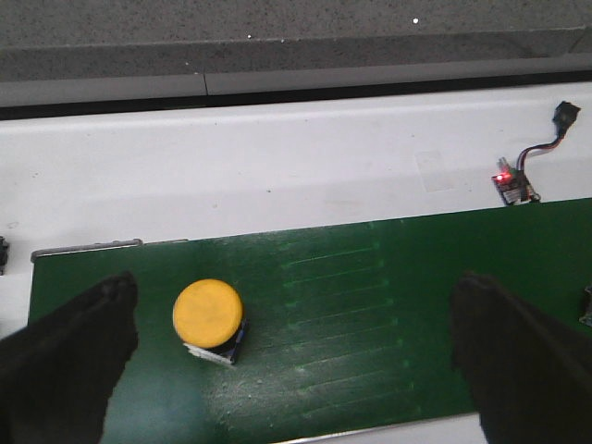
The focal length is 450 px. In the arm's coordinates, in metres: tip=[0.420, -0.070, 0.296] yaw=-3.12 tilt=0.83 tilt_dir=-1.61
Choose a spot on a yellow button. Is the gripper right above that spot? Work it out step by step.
Yellow button: pixel (208, 307)
Where the gripper would land: (264, 395)
Gap right in the picture ≈ -0.036 m
Gap up in the picture ≈ 0.039 m
Picture right, in the arm's axes = (cos(yaw), sin(yaw)) = (cos(-3.12), sin(-3.12)) = (-1.000, -0.022)
Picture up, in the arm's axes = (-sin(yaw), cos(yaw)) = (0.022, -1.000)
Move = gap right × picture right + gap up × picture up = -0.036 × (-1.000, -0.022) + 0.039 × (0.022, -1.000) = (0.037, -0.038) m
Goal = tip + move = (0.420, -0.070) + (0.037, -0.038) = (0.457, -0.108) m
Distance to move = √(0.037² + (-0.038)²) = 0.053 m
Lined up (within 0.02 m)? 0.053 ≥ 0.02, so no
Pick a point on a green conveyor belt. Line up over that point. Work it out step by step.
Green conveyor belt: pixel (346, 351)
Where the gripper would land: (264, 395)
Gap right in the picture ≈ 0.056 m
Gap up in the picture ≈ 0.030 m
Picture right, in the arm's axes = (cos(yaw), sin(yaw)) = (cos(-3.12), sin(-3.12)) = (-1.000, -0.022)
Picture up, in the arm's axes = (-sin(yaw), cos(yaw)) = (0.022, -1.000)
Move = gap right × picture right + gap up × picture up = 0.056 × (-1.000, -0.022) + 0.030 × (0.022, -1.000) = (-0.055, -0.031) m
Goal = tip + move = (0.420, -0.070) + (-0.055, -0.031) = (0.365, -0.101) m
Distance to move = √((-0.055)² + (-0.031)²) = 0.063 m
Lined up to begin with (within 0.02 m)? 0.063 ≥ 0.02, so no
